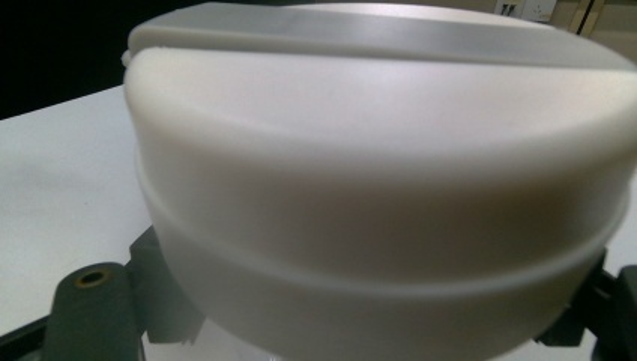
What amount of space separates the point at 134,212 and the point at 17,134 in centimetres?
20.4

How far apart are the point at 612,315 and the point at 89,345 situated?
0.10 metres

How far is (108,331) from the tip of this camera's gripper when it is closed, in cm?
7.6

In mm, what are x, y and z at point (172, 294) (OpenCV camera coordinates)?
(-32, 25, 72)

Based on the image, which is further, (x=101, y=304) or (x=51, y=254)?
(x=51, y=254)

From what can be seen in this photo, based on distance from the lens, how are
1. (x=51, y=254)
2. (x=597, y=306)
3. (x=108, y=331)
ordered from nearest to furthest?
(x=108, y=331) < (x=597, y=306) < (x=51, y=254)

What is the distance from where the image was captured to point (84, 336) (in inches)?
1.94

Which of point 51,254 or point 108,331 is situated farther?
point 51,254

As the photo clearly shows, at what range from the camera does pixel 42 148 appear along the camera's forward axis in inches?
11.65

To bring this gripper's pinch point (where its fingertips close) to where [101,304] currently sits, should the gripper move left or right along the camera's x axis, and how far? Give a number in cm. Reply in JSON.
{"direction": "left", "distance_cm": 4.7}

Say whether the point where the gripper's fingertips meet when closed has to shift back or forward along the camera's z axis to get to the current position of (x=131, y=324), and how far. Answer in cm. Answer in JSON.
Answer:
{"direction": "back", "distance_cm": 5.9}

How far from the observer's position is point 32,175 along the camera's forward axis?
26.1cm

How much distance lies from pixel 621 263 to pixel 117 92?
50.5 cm

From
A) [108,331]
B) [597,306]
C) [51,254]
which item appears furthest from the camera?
[51,254]

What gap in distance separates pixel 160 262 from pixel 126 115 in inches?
13.49

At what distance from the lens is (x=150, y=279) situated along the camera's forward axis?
0.231 feet

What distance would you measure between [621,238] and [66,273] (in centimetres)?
33.4

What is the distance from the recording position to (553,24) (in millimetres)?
1083

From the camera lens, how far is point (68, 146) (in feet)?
0.97

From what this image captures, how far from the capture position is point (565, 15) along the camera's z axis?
105.6 centimetres

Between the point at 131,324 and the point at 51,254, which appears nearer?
the point at 131,324

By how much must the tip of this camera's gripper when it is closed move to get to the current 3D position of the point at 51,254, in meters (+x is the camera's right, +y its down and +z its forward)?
(-0.168, 0.038, 0.081)

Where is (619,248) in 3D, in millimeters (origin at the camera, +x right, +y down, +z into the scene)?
(184, 42, 197)

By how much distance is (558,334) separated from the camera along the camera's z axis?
0.08 metres

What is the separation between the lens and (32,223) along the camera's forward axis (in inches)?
8.50

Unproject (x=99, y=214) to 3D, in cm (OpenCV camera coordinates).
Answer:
(-15.0, 2.4, 22.3)

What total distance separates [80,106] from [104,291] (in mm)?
403
